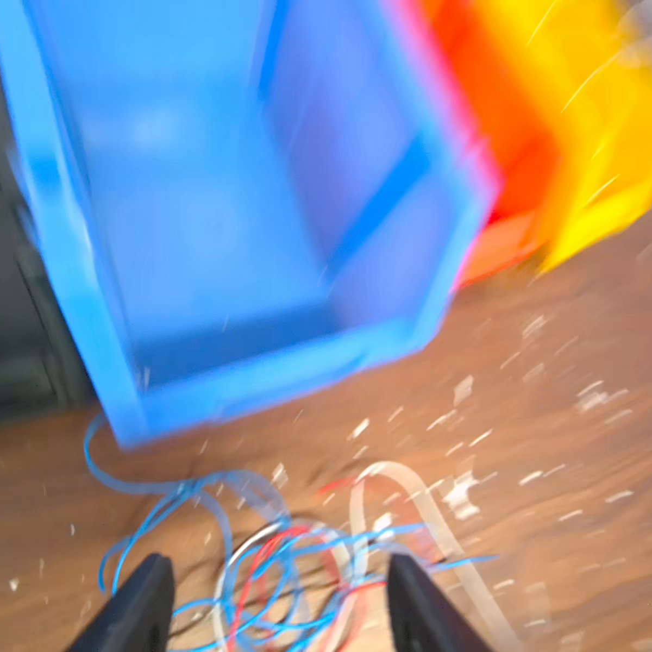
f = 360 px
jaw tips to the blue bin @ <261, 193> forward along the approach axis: 20.9 cm
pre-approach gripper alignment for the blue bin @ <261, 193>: 0.9 cm to the left and 6.7 cm up
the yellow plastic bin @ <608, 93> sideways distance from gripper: 26.5 cm to the right
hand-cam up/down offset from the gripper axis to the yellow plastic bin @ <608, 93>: 13.1 cm up
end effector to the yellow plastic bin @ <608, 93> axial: 28.4 cm
